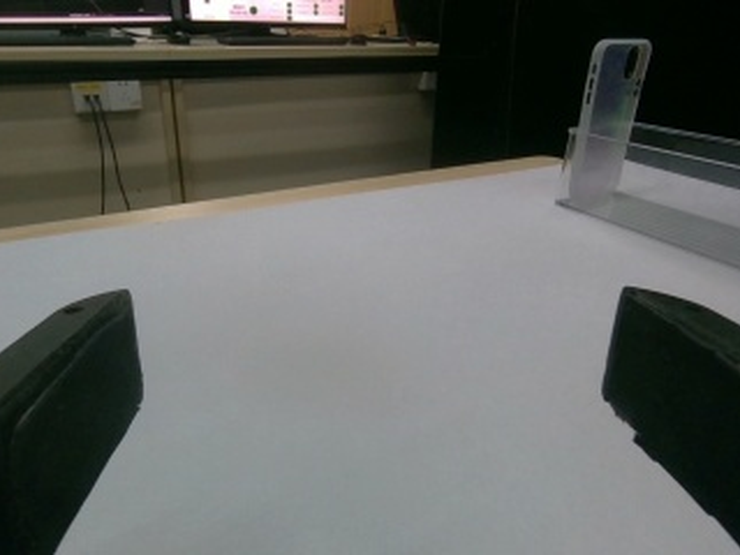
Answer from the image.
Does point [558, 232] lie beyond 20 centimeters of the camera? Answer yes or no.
yes
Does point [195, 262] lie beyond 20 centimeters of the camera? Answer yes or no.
yes
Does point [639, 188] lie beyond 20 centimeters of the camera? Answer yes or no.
yes
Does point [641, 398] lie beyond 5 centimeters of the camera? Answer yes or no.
yes
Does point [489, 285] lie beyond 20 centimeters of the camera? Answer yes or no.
yes
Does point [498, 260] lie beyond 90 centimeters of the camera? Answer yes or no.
no
